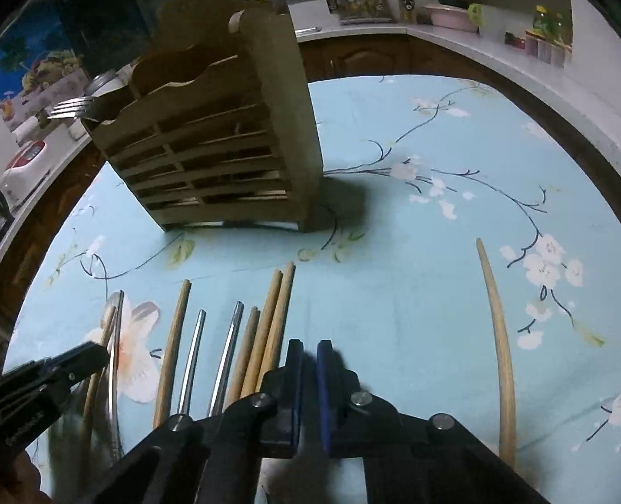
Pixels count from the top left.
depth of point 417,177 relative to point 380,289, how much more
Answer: Approximately 5.1 cm.
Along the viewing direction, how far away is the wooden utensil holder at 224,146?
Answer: Approximately 13.6 cm.
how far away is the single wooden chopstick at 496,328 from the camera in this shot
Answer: Approximately 10.8 cm.
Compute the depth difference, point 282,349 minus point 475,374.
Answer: Approximately 3.0 cm.
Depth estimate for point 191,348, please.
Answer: Approximately 13.8 cm.
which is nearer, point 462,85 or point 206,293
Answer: Point 206,293.
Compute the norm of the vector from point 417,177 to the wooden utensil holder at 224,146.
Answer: Approximately 14.0 cm.
